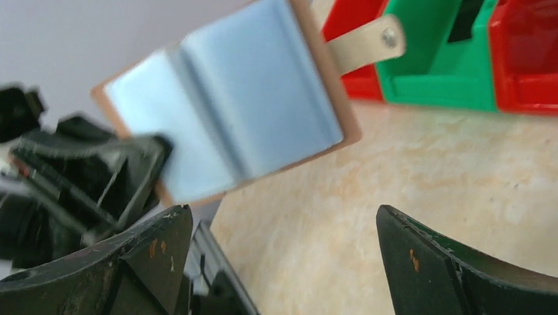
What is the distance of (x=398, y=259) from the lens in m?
0.118

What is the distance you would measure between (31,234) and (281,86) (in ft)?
0.880

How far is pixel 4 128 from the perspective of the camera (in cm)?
27.0

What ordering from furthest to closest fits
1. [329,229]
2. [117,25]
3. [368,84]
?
[117,25]
[329,229]
[368,84]

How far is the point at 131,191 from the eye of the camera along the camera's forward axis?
241 mm

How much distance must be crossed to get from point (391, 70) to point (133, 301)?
313 mm

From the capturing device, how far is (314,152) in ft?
0.691

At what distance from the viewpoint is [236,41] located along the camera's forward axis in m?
0.197

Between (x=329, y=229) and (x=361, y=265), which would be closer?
(x=361, y=265)

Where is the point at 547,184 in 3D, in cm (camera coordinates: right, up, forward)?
(18.9, -1.9, 22.3)

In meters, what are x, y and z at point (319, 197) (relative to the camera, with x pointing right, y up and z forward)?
(0.054, -0.053, 0.438)

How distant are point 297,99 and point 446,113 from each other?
0.191 meters

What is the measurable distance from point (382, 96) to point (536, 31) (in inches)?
5.78

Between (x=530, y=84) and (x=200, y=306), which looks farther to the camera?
(x=200, y=306)

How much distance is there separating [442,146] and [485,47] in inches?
4.11

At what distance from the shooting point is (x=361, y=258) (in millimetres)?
338

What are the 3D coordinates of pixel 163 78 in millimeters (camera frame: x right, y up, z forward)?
(-71, 49, 210)

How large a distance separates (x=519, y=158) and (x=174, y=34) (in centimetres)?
61.8

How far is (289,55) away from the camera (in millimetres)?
195

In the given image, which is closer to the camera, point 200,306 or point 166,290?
point 166,290

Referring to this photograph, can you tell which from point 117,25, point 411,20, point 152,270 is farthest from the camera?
point 117,25

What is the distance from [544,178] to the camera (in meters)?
0.226

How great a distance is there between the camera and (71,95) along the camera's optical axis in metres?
0.614
